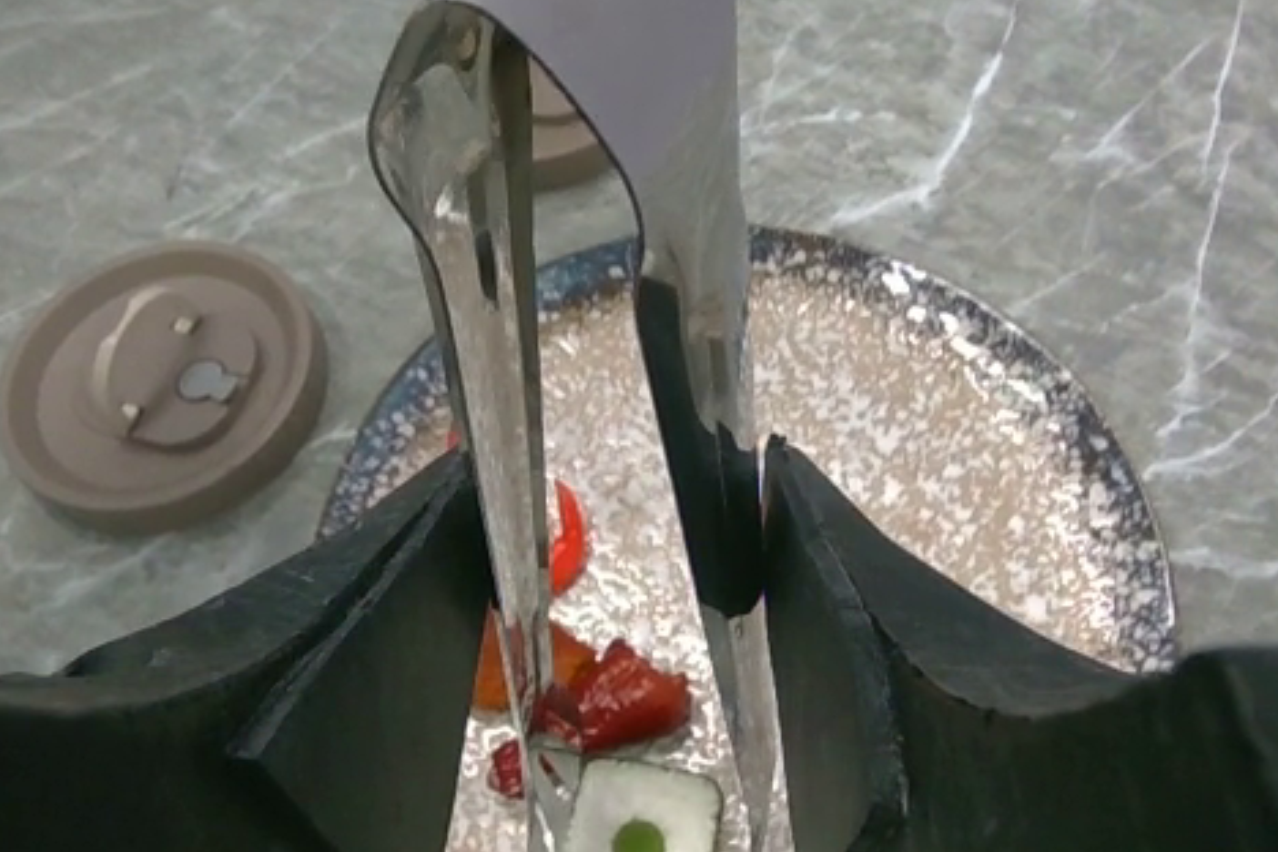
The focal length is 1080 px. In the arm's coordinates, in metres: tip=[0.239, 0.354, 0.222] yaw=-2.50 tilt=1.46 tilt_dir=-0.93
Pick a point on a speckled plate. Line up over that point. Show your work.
Speckled plate: at (1080, 481)
Going straight down, the gripper lands at: (678, 774)
Error right in the image ≈ 0.136 m
Error up in the image ≈ 0.093 m
Image right, in the arm's axes = (cos(yaw), sin(yaw)) = (cos(-2.50), sin(-2.50)) = (-0.801, -0.598)
Image up, in the arm's axes = (-sin(yaw), cos(yaw)) = (0.598, -0.801)
Move = error right × image right + error up × image up = 0.136 × (-0.801, -0.598) + 0.093 × (0.598, -0.801) = (-0.053, -0.156) m
New position = tip + move = (0.239, 0.354) + (-0.053, -0.156) = (0.186, 0.198) m
Distance to move = √((-0.053)² + (-0.156)²) = 0.165 m
Lined up before moving (within 0.02 m)? 0.165 ≥ 0.02, so no
